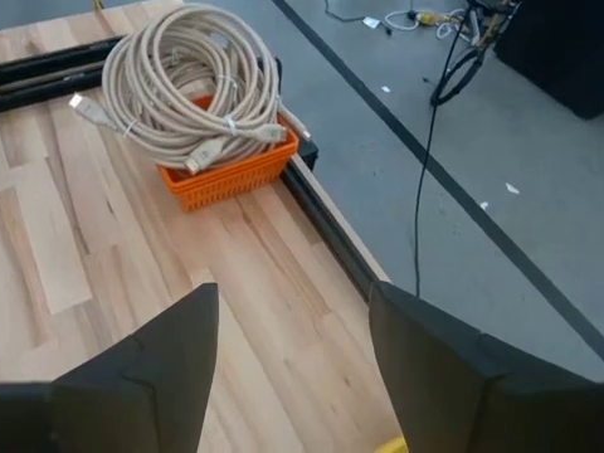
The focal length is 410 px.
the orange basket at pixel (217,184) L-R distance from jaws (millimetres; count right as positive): -59
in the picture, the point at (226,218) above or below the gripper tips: above
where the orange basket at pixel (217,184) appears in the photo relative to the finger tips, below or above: above
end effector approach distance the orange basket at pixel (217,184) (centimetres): 33.6
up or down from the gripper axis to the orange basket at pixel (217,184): down
